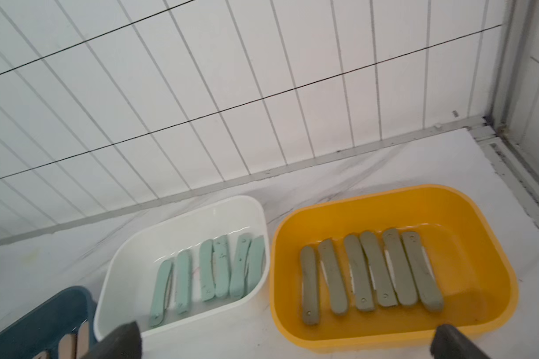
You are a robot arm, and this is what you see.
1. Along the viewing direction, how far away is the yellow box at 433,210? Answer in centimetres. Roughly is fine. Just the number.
38
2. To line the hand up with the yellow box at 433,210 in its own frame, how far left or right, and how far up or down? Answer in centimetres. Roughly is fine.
right 19 / down 13
